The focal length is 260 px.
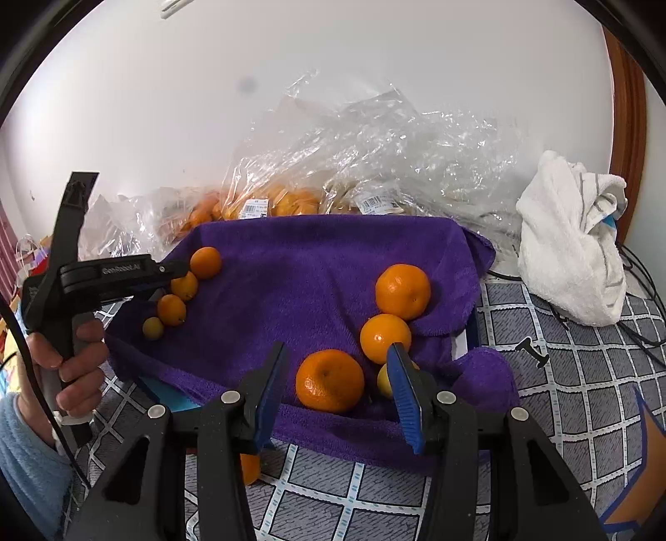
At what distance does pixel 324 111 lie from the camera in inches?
12.64

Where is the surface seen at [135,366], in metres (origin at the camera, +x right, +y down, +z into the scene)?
(-0.181, 0.074, 0.166)

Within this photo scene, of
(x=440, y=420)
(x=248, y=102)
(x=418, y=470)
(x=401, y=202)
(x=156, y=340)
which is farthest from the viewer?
(x=248, y=102)

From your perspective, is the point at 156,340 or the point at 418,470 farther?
the point at 156,340

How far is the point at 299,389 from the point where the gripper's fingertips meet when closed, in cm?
3.7

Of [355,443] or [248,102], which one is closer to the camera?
[355,443]

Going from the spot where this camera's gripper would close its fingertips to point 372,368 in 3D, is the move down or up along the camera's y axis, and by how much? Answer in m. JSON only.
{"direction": "down", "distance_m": 0.021}

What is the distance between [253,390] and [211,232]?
28.9 centimetres

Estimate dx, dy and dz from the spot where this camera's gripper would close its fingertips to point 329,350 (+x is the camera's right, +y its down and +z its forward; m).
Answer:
(-0.006, 0.005, 0.023)

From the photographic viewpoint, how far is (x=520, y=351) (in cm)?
15.3

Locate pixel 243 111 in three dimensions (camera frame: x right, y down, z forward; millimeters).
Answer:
(-163, -296, 349)

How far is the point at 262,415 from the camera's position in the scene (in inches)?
2.79

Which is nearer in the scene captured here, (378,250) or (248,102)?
(378,250)

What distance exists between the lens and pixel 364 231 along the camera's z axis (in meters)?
0.262

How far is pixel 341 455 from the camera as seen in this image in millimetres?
124

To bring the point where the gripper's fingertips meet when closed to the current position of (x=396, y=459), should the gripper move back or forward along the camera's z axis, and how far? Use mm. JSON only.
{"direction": "back", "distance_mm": 22}

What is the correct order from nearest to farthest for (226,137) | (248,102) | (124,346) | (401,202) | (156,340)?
(124,346) → (156,340) → (401,202) → (248,102) → (226,137)

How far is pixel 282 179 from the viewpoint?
1.204ft

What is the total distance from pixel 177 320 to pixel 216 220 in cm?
24.8

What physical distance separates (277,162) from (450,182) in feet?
0.841

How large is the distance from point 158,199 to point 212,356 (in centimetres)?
32.6

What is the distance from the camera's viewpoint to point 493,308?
0.189 m

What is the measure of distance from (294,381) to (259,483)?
3.06 inches

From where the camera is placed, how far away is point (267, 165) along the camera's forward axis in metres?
0.364

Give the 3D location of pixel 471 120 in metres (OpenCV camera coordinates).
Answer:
(0.168, -0.204, 0.243)

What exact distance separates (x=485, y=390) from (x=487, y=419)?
0.048 m

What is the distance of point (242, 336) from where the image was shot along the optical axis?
205 millimetres
